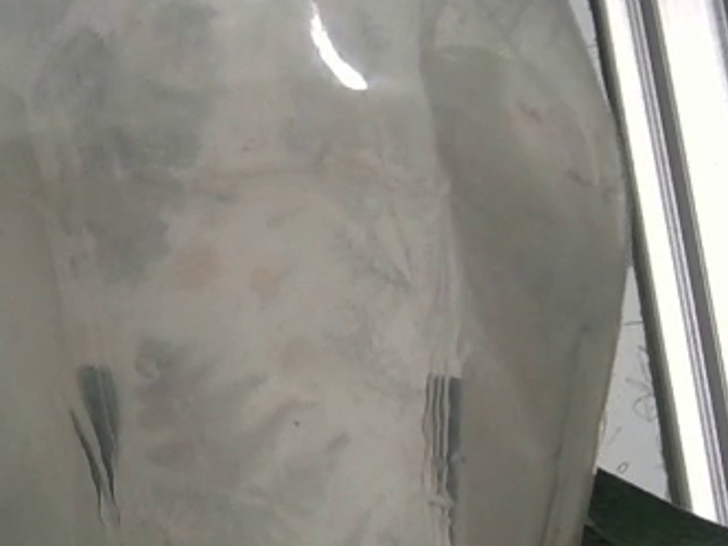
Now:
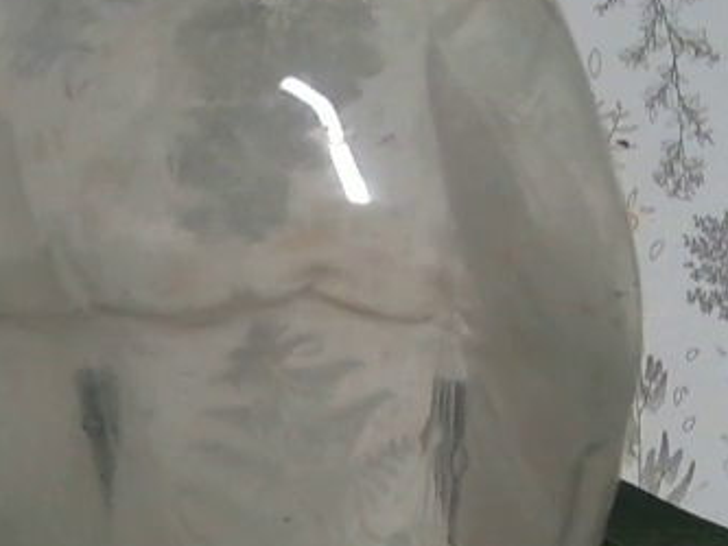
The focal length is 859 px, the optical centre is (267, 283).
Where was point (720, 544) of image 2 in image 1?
on the gripper
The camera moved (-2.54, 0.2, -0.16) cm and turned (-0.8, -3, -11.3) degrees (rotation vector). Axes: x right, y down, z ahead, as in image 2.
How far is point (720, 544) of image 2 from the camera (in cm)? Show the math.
Match in image 1: it moves with the camera, so can't triangulate
Estimated depth: about 7.7 cm
